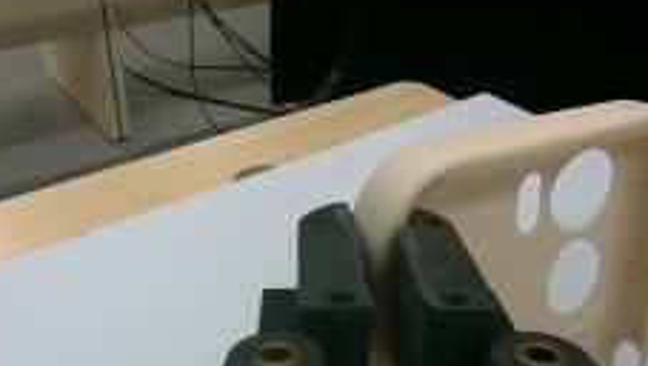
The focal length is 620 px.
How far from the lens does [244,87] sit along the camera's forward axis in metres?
2.137

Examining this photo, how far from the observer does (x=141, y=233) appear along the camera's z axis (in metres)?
0.398

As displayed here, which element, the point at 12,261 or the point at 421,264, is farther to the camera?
the point at 12,261

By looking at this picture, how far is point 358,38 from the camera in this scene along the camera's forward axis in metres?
1.498

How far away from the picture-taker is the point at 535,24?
1.188 metres

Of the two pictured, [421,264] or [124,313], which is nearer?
[421,264]

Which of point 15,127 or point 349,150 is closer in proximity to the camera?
point 349,150

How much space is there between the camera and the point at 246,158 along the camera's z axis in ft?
1.729

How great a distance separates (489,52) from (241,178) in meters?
0.934

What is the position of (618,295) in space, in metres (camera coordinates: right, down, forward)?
(0.095, 0.037, 0.199)

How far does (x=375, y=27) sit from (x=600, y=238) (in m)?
1.349

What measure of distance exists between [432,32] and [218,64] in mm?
1075

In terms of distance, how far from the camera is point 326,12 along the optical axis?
1.561 m

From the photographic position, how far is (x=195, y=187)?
0.484 m

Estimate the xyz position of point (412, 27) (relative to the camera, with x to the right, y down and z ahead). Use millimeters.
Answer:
(204, -357, 1447)

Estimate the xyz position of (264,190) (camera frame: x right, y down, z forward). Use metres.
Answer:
(-0.043, 0.005, 0.449)

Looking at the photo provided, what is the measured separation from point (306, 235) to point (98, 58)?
1.741 m

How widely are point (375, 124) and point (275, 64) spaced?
3.627 feet

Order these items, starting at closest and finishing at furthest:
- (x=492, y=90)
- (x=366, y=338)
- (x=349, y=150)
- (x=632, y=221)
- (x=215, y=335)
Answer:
(x=366, y=338) → (x=632, y=221) → (x=215, y=335) → (x=349, y=150) → (x=492, y=90)

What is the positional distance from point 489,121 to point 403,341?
1.611ft

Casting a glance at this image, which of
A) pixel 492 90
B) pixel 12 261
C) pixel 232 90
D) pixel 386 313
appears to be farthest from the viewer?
pixel 232 90

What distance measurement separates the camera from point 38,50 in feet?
7.780

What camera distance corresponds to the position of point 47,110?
1.987 meters
